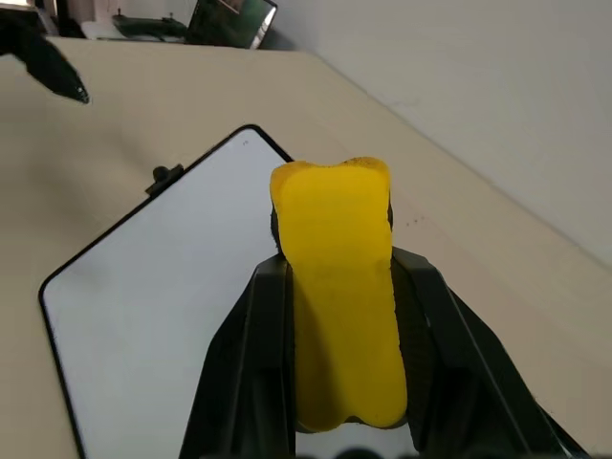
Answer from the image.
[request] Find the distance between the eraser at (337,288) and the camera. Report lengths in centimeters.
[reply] 8.6 cm
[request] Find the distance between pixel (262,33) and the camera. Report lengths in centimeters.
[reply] 85.0 cm
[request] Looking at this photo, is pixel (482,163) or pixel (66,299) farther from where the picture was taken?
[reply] pixel (482,163)
